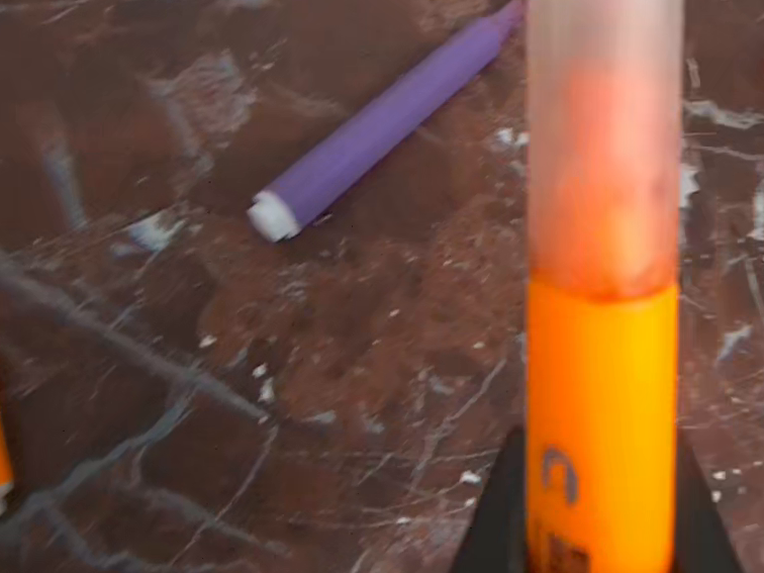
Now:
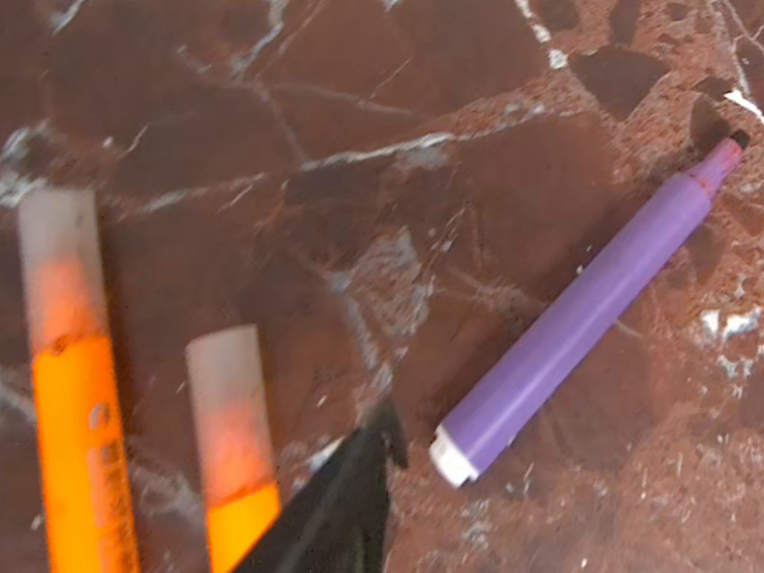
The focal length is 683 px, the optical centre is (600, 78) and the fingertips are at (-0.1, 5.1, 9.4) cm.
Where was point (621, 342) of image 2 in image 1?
[426, 148]
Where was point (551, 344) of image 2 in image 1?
[363, 128]
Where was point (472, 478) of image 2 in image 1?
[290, 236]
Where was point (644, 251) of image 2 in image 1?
[445, 67]
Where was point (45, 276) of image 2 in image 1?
out of view
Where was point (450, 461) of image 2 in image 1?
[270, 210]
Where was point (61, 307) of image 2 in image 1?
out of view
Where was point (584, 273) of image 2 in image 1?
[393, 84]
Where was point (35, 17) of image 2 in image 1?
out of view
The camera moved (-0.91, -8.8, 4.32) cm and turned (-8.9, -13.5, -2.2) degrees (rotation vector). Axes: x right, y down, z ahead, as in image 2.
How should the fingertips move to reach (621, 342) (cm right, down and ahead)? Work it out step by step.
Same point in image 1: (426, 148)
Lens distortion: small
With the camera's turn undone = (426, 148) rotated by (8.9, 13.5, 2.2) degrees = (591, 37)
Disparity in y = 37 - 342 = -305 px
Pixels from centre = 37 - 78 = -41 px
Depth = (focal length · move down - pixels from centre · move ahead) / disparity = (683 · (-8.8) - (-41) · 4.32) / (-305) = (-6010.4 - (-177.12)) / (-305) = -5833.28 / (-305) = 19.1 cm
Right of the camera ≈ 0.6 cm
Down from the camera ≈ 6.9 cm
Offset = (right, down, depth) - fingertips = (0.6, 6.9, 19.1) - (-0.1, 5.1, 9.4) = (0.7, 1.8, 9.7) cm
If I closed now, would that point be between the fingertips? no
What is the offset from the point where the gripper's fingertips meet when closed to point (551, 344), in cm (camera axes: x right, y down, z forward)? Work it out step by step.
Same point in image 1: (363, 128)
Lens distortion: small
With the camera's turn undone = (363, 128) rotated by (8.9, 13.5, 2.2) degrees = (533, 16)
Disparity in y = 16 - 344 = -328 px
Pixels from centre = 16 - 78 = -62 px
Depth = (focal length · move down - pixels from centre · move ahead) / disparity = (683 · (-8.8) - (-62) · 4.32) / (-328) = (-6010.4 - (-267.84)) / (-328) = -5742.56 / (-328) = 17.5 cm
Right of the camera ≈ -1.3 cm
Down from the camera ≈ 6.4 cm
Offset = (right, down, depth) - fingertips = (-1.3, 6.4, 17.5) - (-0.1, 5.1, 9.4) = (-1.2, 1.3, 8.1) cm
If I closed now, would that point be between the fingertips? no
